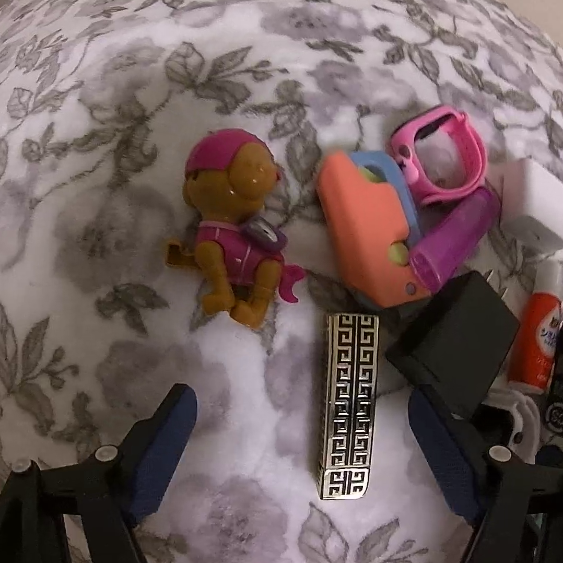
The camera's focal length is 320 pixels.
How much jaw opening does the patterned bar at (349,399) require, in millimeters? roughly 21 millimeters
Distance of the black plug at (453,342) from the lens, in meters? The depth is 0.115 meters.
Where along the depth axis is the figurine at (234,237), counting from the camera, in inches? About 4.6 inches.
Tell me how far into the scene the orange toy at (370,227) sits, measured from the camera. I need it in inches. Approximately 4.9 inches.
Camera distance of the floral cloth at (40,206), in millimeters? Close to 130 millimeters.
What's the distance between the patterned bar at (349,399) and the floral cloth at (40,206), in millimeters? About 189 millimeters.
